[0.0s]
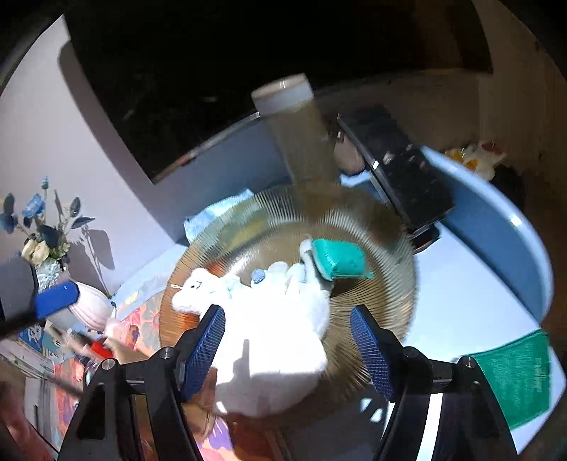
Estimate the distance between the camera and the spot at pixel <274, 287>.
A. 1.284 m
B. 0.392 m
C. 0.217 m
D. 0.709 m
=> C
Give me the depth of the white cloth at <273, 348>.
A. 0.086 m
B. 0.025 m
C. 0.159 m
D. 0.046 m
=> C
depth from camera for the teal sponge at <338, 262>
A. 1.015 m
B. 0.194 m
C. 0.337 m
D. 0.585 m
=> B
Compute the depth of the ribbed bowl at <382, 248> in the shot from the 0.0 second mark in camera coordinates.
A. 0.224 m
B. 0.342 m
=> A
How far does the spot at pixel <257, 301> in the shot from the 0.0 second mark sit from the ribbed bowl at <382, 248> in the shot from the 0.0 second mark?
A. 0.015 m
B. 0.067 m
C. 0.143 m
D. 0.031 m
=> C
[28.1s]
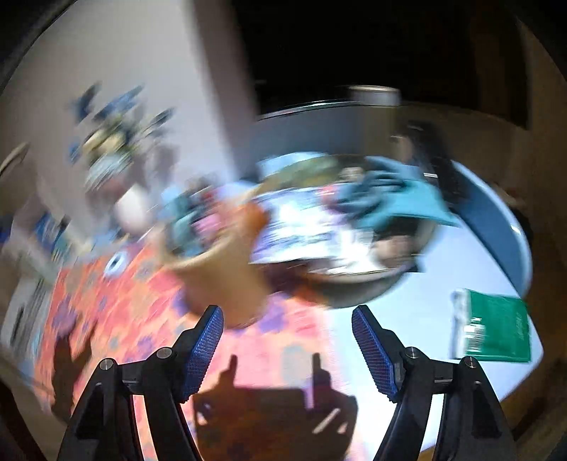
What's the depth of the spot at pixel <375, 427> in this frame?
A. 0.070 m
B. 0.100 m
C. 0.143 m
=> C
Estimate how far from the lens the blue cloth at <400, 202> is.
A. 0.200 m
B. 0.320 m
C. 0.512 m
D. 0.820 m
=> A
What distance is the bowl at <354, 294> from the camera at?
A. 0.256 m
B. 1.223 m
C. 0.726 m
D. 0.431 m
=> A
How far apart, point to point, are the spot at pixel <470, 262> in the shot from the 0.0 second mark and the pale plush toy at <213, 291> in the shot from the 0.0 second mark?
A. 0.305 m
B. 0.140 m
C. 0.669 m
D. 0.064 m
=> A
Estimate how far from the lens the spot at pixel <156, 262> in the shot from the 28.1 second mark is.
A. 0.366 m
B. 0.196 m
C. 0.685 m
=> A
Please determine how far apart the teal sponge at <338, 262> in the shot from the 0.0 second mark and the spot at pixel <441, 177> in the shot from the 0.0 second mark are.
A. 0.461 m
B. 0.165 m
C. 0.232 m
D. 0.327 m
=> B
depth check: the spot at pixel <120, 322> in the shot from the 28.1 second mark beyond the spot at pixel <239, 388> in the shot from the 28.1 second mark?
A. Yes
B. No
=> A
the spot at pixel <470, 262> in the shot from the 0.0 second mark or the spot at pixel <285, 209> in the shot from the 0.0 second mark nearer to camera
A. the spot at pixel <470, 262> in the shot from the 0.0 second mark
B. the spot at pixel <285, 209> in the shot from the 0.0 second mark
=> A
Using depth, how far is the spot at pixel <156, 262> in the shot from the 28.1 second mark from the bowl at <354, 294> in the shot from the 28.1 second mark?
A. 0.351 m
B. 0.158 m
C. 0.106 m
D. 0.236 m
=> A
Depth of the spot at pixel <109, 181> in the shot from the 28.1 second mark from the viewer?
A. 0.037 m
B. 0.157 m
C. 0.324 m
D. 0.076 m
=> C
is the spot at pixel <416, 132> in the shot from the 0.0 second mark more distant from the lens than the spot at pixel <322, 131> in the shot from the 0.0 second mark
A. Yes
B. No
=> A
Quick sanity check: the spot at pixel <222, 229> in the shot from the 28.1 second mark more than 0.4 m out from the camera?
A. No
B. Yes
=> A
